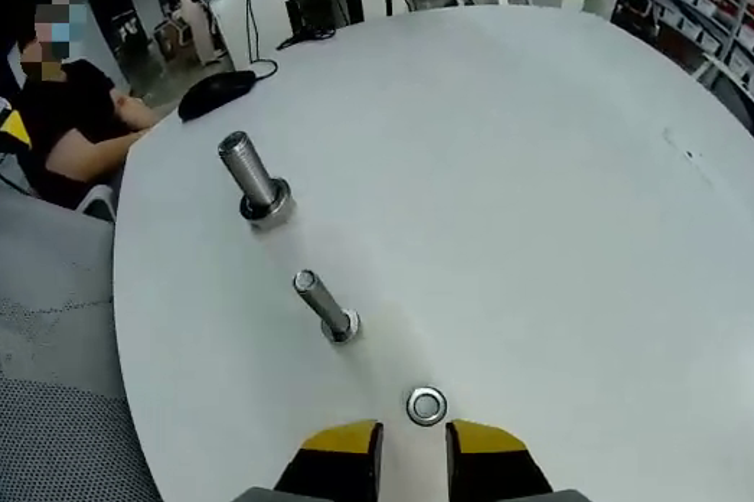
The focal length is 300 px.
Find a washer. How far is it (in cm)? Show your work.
Location: (427, 406)
Edges: (405, 406), (446, 406)
Size in pixels = 446 - 405 = 41 px
True size: about 2.0 cm
Depth = focal length * true size / size in pixels = 300 * 2.0 / 41 = 14.6 cm
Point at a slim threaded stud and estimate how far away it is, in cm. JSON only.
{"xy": [326, 305], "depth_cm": 12.8}
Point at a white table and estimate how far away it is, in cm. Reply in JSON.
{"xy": [568, 205], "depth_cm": 18.8}
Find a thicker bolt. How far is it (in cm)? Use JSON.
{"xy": [251, 176], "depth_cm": 15.2}
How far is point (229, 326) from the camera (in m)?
0.166
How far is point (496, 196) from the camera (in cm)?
19.2
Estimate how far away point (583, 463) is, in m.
0.123
